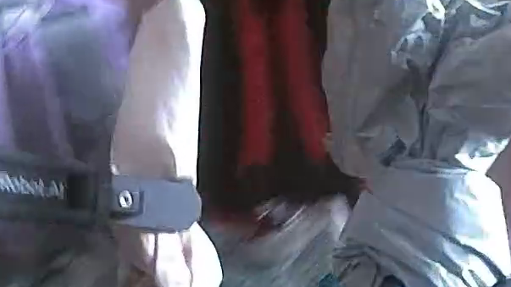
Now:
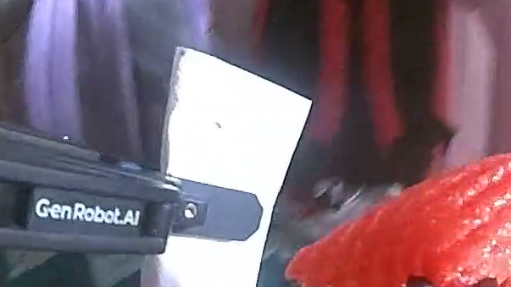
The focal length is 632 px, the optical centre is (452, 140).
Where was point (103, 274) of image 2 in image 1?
out of view
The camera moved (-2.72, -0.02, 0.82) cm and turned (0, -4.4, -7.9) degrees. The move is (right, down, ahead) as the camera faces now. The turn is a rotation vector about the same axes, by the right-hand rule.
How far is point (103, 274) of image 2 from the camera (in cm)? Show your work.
Match in image 1: out of view, so can't triangulate
Depth by eye: about 70.5 cm
